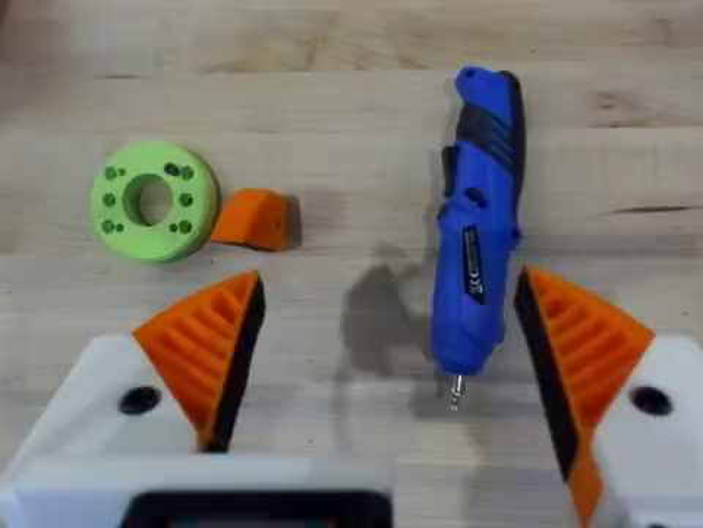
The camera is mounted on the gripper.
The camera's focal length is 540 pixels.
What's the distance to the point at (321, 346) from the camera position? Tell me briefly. I'd say 0.390 m.
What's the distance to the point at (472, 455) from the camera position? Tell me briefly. I'd say 0.373 m.
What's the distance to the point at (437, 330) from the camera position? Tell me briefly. I'd say 0.343 m.
